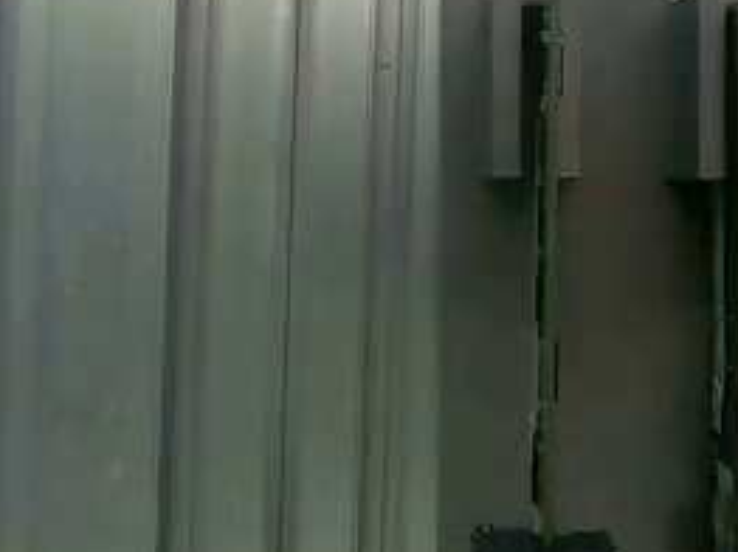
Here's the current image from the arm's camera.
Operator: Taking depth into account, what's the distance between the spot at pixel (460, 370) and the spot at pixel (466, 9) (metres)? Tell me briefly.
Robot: ~0.070 m
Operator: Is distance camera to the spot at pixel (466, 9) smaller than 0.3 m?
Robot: Yes
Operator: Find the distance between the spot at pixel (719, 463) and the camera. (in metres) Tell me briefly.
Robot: Close to 0.206 m.
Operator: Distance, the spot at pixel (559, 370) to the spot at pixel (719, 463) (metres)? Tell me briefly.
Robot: 0.034 m
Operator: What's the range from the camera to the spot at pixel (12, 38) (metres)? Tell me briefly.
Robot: 0.223 m.
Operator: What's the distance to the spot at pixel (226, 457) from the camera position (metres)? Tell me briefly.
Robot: 0.228 m from the camera.
